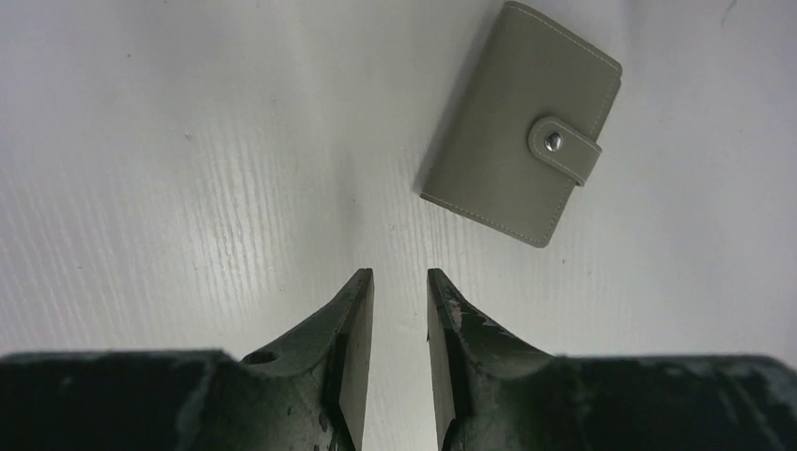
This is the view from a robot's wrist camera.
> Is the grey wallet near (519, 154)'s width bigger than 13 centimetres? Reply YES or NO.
NO
